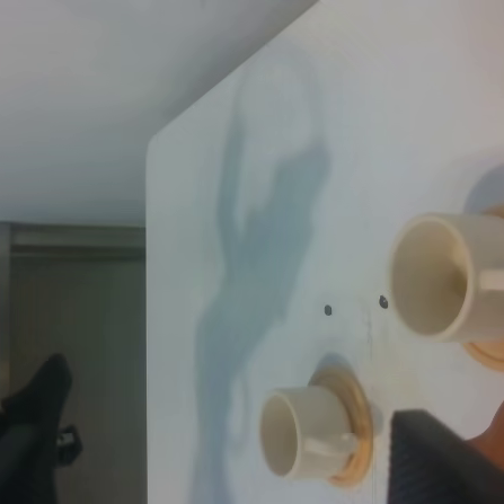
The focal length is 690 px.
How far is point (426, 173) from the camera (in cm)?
34.8
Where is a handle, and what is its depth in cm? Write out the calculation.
Location: (342, 444)
Edges: (303, 448), (357, 443)
Span in the image = √((357 − 303)² + (448 − 443)²) = 54 px
Physical span ≈ 3.1 cm
Depth = focal length × physical span / span in the image = 690 × 3.1 / 54 = 39.6 cm
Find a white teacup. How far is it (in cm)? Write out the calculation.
Location: (309, 442)
Edges: (309, 387), (309, 478)
Span in the image = 478 − 387 = 91 px
Physical span ≈ 5.1 cm
Depth = focal length × physical span / span in the image = 690 × 5.1 / 91 = 38.7 cm
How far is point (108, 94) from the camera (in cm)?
64.2
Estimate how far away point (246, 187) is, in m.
0.541
